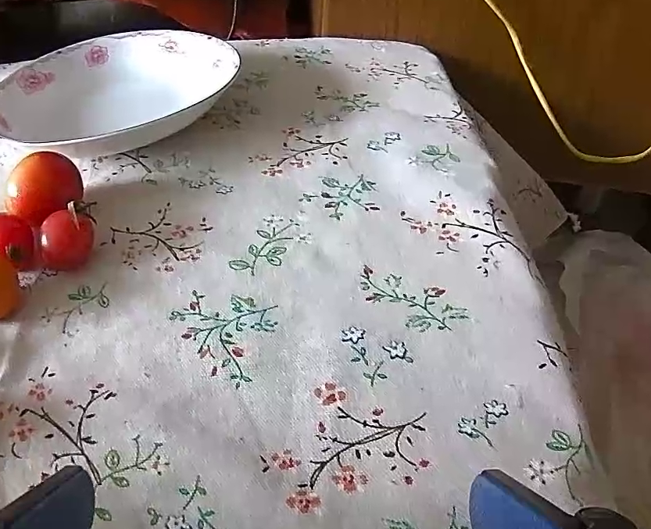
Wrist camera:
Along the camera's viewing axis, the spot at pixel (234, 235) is 291 millimeters out.
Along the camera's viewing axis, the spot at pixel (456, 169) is 330 millimeters out.
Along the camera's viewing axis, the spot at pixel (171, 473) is 189 millimeters out.
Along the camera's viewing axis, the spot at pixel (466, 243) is 283 millimeters out.
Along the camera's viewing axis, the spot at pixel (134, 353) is 230 millimeters out.
